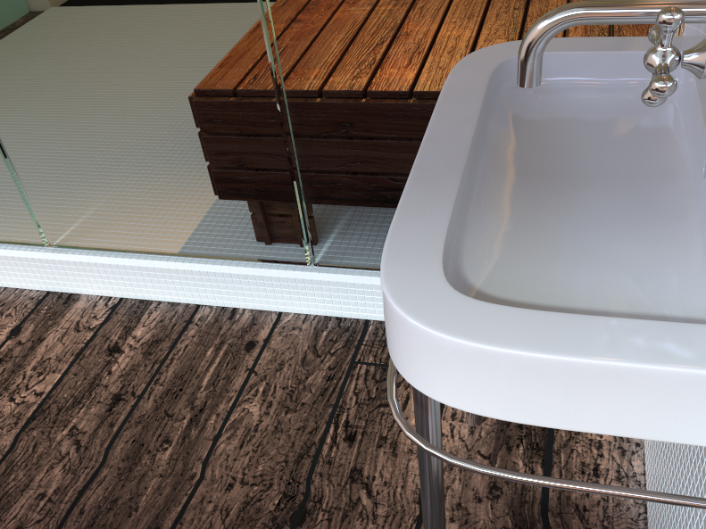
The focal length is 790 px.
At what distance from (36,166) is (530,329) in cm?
147

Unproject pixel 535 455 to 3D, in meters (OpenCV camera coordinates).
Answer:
(0.34, 0.36, 1.48)

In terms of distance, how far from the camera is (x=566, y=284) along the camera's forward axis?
0.74 m

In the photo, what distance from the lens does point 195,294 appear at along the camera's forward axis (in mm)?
1908

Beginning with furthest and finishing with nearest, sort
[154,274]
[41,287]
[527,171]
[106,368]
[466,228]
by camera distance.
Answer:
[41,287]
[154,274]
[106,368]
[527,171]
[466,228]

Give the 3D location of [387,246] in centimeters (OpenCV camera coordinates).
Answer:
(3, -2, 71)

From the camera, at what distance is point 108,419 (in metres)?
1.65

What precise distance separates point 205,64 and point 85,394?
0.76m

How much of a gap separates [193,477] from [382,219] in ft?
2.10

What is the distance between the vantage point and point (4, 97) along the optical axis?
1663mm

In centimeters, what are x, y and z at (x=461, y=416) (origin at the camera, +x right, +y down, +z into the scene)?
(22, 30, 157)

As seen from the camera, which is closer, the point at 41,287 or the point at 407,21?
the point at 407,21

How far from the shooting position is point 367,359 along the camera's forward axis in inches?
67.9

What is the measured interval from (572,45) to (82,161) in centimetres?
112

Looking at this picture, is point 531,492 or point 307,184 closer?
point 531,492

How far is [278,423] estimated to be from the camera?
1.60 meters

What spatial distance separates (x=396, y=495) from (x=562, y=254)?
797 millimetres

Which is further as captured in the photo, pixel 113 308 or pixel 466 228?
pixel 113 308

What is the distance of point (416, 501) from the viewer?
1.42m

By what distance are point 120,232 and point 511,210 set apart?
1.24 m

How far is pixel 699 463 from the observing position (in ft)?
3.19

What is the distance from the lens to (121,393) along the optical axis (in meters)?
1.71

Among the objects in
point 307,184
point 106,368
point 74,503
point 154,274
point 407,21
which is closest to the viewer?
point 407,21
